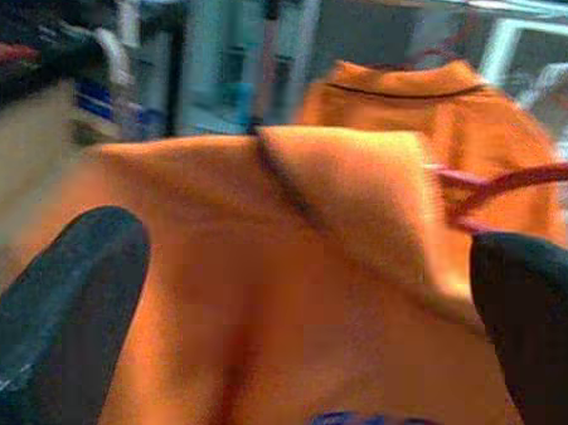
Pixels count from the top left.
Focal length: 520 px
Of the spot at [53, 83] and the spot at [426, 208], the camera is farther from the spot at [53, 83].
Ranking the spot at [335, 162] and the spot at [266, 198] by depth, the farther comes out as the spot at [266, 198].
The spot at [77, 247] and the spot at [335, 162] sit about 4.2 inches from each other.
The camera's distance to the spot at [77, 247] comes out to 3.1 inches.
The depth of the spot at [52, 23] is 39.7 inches.
